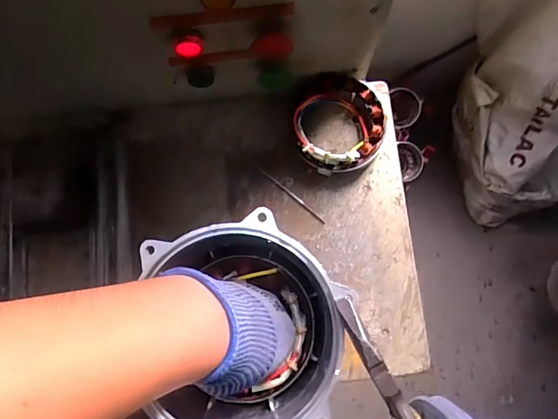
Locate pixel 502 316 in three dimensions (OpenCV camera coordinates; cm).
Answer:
(62.9, 30.1, 128.2)

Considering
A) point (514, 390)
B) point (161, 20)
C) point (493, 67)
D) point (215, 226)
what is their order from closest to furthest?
point (215, 226) < point (161, 20) < point (493, 67) < point (514, 390)

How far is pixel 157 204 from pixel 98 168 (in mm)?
89

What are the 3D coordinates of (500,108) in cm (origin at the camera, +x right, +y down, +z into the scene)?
(49.1, -22.4, 101.0)

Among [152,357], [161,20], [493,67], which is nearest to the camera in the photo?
[152,357]

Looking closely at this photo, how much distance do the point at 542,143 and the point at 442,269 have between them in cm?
48.9

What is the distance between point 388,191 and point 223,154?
209 millimetres

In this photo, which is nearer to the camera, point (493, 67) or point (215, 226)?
point (215, 226)

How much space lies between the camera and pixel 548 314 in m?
1.28

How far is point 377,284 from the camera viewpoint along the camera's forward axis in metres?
0.54

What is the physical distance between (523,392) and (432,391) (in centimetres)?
24.9

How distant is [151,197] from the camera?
558mm

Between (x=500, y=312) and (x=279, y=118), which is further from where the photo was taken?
(x=500, y=312)

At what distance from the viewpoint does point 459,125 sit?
3.899ft

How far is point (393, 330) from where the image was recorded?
53.0cm

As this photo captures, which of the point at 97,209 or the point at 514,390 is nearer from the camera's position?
the point at 97,209

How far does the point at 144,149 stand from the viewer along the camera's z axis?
57.3 centimetres

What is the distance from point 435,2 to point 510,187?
1.537ft

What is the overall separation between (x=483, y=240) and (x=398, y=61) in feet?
1.90

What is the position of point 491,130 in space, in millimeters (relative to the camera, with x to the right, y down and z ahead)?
(489, -183, 1049)

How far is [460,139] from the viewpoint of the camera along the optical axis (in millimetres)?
1193

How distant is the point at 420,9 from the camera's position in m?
1.07

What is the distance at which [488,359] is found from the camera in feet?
4.14
